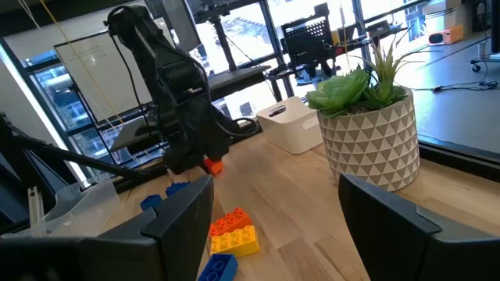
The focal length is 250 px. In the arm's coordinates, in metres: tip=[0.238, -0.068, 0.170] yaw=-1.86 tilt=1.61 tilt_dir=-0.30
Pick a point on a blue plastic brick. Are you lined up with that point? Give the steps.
Blue plastic brick: at (219, 261)
Going straight down, the gripper lands: below the image
Error right in the image: about -0.109 m
Error up in the image: about 0.153 m
Image right, in the arm's axes = (cos(yaw), sin(yaw)) = (cos(-1.86), sin(-1.86)) = (-0.285, -0.958)
Image up, in the arm's axes = (-sin(yaw), cos(yaw)) = (0.958, -0.285)
Move = error right * image right + error up * image up = -0.109 * (-0.285, -0.958) + 0.153 * (0.958, -0.285) = (0.178, 0.061) m
Goal = tip + move = (0.238, -0.068) + (0.178, 0.061) = (0.416, -0.007) m
Distance to move = sqrt(0.178^2 + 0.061^2) = 0.188 m
Lined up (within 0.02 m)? 0.188 >= 0.02, so no
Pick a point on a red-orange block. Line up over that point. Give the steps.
Red-orange block: at (237, 219)
Going straight down, the gripper lands: below the image
Error right in the image: about -0.092 m
Error up in the image: about 0.230 m
Image right, in the arm's axes = (cos(yaw), sin(yaw)) = (cos(-1.86), sin(-1.86)) = (-0.285, -0.958)
Image up, in the arm's axes = (-sin(yaw), cos(yaw)) = (0.958, -0.285)
Move = error right * image right + error up * image up = -0.092 * (-0.285, -0.958) + 0.230 * (0.958, -0.285) = (0.247, 0.023) m
Goal = tip + move = (0.238, -0.068) + (0.247, 0.023) = (0.485, -0.045) m
Distance to move = sqrt(0.247^2 + 0.023^2) = 0.248 m
Lined up before moving (within 0.02 m)? 0.248 >= 0.02, so no
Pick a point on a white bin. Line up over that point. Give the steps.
White bin: at (302, 133)
Going straight down, the gripper lands: below the image
Error right in the image: about 0.056 m
Error up in the image: about 0.428 m
Image right, in the arm's axes = (cos(yaw), sin(yaw)) = (cos(-1.86), sin(-1.86)) = (-0.285, -0.958)
Image up, in the arm's axes = (-sin(yaw), cos(yaw)) = (0.958, -0.285)
Move = error right * image right + error up * image up = 0.056 * (-0.285, -0.958) + 0.428 * (0.958, -0.285) = (0.394, -0.176) m
Goal = tip + move = (0.238, -0.068) + (0.394, -0.176) = (0.632, -0.244) m
Distance to move = sqrt(0.394^2 + (-0.176)^2) = 0.432 m
Lined up before moving (within 0.02 m)? 0.432 >= 0.02, so no
